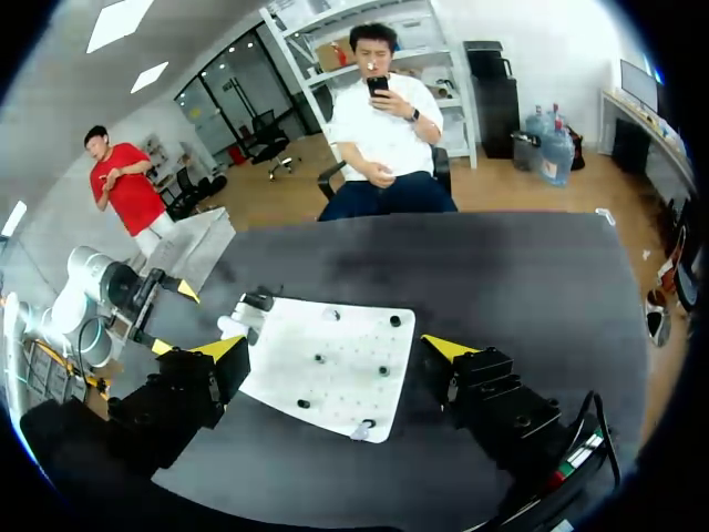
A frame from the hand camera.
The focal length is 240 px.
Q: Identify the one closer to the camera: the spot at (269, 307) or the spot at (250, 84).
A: the spot at (269, 307)
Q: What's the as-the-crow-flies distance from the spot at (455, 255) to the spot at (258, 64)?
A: 4337 millimetres
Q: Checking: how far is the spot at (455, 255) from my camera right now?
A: 300 millimetres
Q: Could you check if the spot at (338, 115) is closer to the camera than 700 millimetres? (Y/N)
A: N
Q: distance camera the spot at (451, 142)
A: 1672 millimetres
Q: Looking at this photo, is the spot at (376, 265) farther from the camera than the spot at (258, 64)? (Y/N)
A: N
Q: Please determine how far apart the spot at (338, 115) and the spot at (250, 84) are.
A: 3532 millimetres
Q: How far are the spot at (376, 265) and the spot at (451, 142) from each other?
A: 1885 millimetres
